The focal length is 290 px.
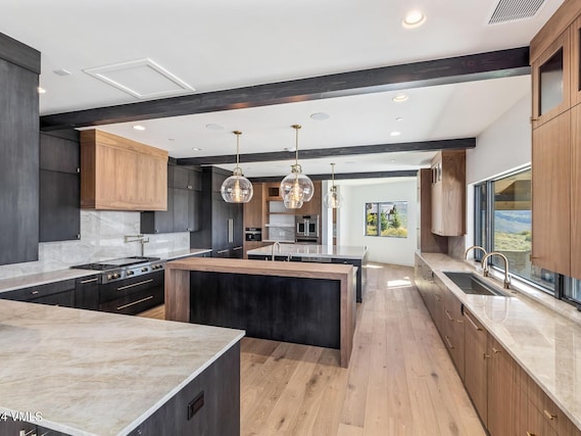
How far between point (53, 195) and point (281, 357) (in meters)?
3.51

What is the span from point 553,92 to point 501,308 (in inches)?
61.4

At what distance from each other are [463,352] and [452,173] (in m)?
3.05

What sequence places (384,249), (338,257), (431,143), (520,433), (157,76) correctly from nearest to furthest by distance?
(520,433), (157,76), (431,143), (338,257), (384,249)

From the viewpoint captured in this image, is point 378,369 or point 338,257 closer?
point 378,369

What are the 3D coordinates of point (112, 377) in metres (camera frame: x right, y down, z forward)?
(-0.71, 0.64, 1.19)

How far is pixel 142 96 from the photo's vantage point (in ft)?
9.06

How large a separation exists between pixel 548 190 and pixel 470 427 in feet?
5.73

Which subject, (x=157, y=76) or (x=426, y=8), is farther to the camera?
(x=157, y=76)

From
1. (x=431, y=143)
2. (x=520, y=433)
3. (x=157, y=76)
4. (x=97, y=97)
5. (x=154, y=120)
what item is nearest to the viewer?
(x=520, y=433)

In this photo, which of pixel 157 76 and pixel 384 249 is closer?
pixel 157 76

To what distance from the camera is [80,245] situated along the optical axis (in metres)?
4.39

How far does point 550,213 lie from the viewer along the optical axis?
165 cm

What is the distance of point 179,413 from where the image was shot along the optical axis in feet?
3.92

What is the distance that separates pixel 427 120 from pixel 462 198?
179 centimetres

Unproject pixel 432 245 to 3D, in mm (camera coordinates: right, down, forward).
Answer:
(2796, 542, 5693)

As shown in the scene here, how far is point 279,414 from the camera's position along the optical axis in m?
2.31

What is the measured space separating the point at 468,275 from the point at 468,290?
280mm

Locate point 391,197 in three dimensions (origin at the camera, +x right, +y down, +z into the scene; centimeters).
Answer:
(327, -66, 936)

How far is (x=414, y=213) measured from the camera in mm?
8981

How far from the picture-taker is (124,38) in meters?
1.89

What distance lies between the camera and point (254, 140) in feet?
14.5

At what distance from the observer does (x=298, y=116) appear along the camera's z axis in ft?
11.0
